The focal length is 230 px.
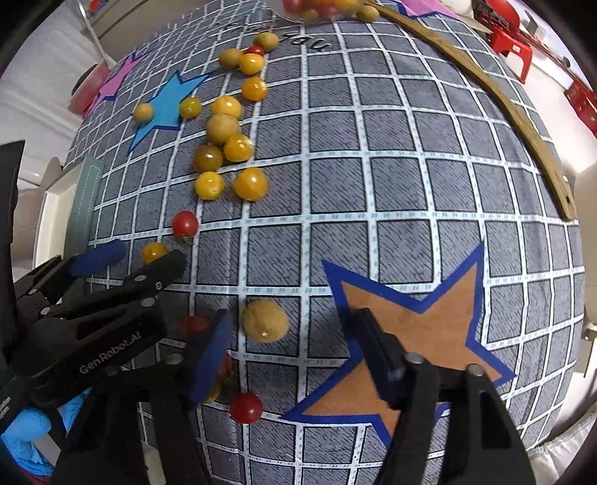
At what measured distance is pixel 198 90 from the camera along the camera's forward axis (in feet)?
0.591

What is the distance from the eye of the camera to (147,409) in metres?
0.146

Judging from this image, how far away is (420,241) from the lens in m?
0.119

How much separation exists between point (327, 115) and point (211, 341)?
0.157 m

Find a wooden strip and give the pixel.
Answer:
(522, 123)

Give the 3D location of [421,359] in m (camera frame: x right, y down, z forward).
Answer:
(0.048, 0.039, 0.070)

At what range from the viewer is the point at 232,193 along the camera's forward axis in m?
0.149

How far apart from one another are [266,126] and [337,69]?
0.086 m

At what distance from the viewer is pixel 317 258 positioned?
0.132 metres

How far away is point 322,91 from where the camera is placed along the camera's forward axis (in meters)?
0.147

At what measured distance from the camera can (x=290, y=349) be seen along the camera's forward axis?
12.8 cm

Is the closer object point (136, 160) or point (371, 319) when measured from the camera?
point (371, 319)

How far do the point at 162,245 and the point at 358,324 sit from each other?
0.464 feet

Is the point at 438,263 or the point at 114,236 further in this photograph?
the point at 114,236

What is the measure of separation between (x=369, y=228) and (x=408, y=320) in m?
0.058

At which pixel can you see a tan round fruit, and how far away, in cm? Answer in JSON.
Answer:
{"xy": [265, 321], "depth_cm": 11.4}

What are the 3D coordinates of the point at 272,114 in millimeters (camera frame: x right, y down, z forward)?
(-16, -109, 153)

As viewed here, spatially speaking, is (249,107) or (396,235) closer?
(396,235)

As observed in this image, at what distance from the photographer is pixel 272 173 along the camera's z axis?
146mm

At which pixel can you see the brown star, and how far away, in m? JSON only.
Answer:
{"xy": [422, 335], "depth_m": 0.112}
